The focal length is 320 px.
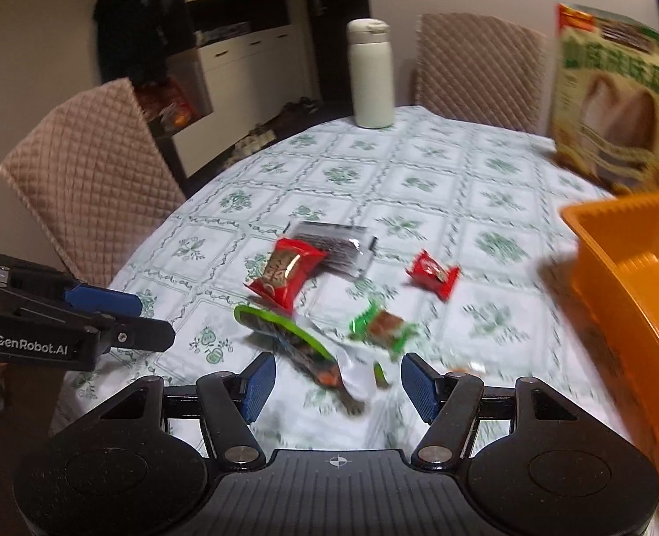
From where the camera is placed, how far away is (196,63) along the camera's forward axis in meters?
1.726

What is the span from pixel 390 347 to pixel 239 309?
0.350 feet

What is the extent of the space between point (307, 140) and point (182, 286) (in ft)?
1.054

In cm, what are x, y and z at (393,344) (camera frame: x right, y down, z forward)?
(4.3, 5.1, 21.5)

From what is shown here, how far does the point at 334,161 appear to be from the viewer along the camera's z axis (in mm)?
440

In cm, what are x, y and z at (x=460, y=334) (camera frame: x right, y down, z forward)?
(9.5, 4.8, 22.3)

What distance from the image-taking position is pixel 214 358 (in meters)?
0.237

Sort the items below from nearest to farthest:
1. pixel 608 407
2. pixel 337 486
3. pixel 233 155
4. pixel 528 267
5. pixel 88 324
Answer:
pixel 337 486 < pixel 88 324 < pixel 608 407 < pixel 528 267 < pixel 233 155

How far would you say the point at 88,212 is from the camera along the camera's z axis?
69.3 cm

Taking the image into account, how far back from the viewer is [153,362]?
0.789 feet

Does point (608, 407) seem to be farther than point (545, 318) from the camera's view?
No

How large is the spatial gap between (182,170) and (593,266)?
218.2 centimetres

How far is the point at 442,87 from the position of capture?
37.59 inches

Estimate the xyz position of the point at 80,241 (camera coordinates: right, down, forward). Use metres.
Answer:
(-0.642, -0.075, 0.672)

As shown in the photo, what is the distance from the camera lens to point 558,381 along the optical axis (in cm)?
18.0

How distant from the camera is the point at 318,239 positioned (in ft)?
0.943

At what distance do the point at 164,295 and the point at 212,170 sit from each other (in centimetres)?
211.8

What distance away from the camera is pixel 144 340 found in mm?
161

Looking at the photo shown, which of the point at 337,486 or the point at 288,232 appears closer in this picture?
the point at 337,486

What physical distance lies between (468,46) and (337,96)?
7.755 feet

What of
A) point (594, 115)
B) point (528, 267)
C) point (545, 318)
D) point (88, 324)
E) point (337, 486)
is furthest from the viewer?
point (594, 115)

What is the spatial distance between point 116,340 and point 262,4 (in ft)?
9.922

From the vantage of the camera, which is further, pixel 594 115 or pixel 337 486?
pixel 594 115
